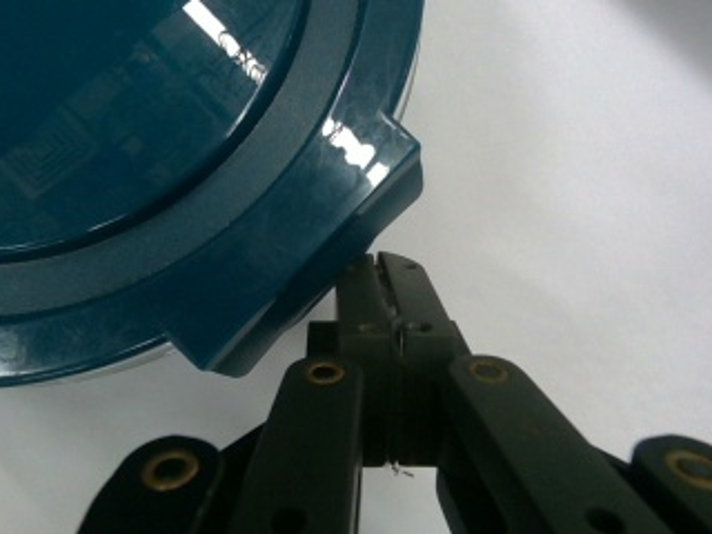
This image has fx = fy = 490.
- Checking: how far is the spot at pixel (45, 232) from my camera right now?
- 3.4 inches
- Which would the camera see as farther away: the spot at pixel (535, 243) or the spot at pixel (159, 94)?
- The spot at pixel (535, 243)
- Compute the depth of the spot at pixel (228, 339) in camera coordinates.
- 3.1 inches
